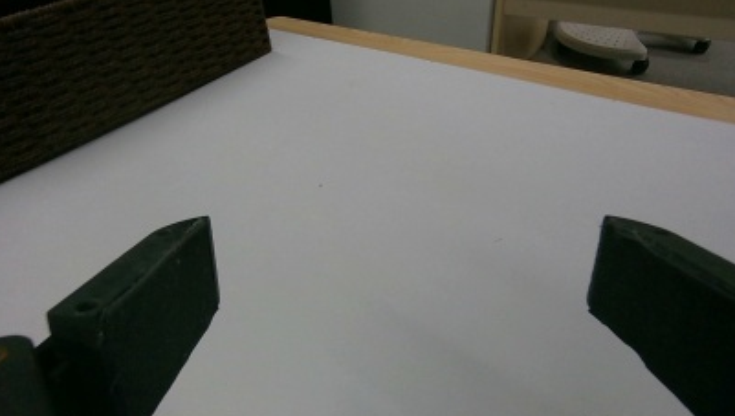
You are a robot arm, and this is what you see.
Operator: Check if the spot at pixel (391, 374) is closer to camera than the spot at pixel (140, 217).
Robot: yes
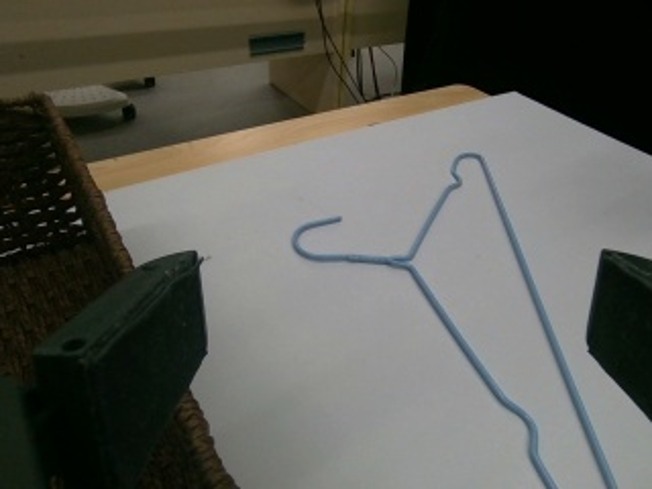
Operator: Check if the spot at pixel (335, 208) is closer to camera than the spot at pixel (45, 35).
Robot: yes
